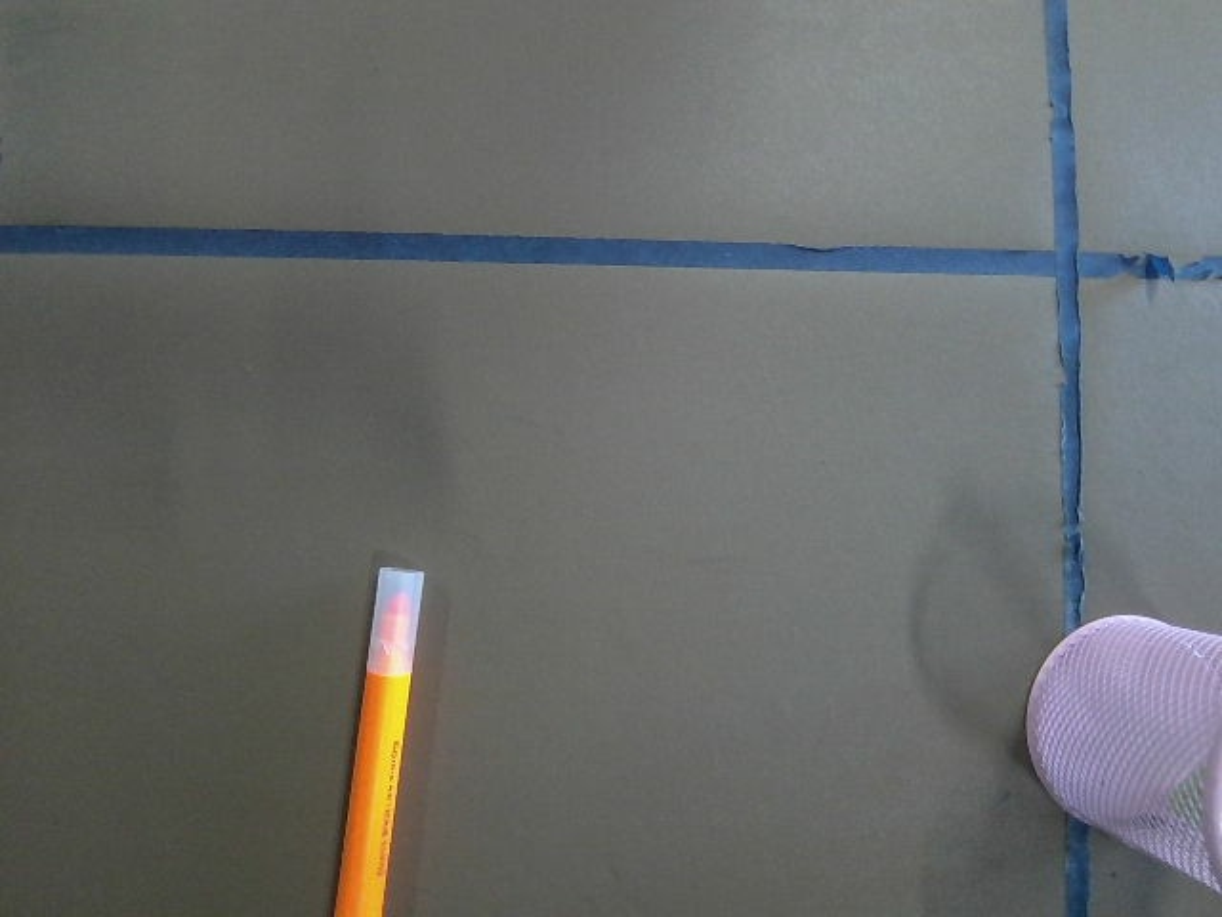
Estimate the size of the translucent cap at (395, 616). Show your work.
Physical size ≈ 3.7 cm
Opposite edges: (388, 675), (401, 569)
Apparent size = √((401 − 388)² + (675 − 569)²) = 107 px
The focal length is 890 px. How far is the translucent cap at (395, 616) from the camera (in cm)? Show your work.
Depth = focal length × physical size / apparent size = 890 × 3.7 / 107 = 30.8 cm
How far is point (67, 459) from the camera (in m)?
0.309
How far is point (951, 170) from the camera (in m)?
0.346
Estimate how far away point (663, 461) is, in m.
0.330
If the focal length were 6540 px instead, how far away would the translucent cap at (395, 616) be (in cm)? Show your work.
Depth = focal length × physical size / apparent size = 6540 × 3.7 / 107 = 226.1 cm
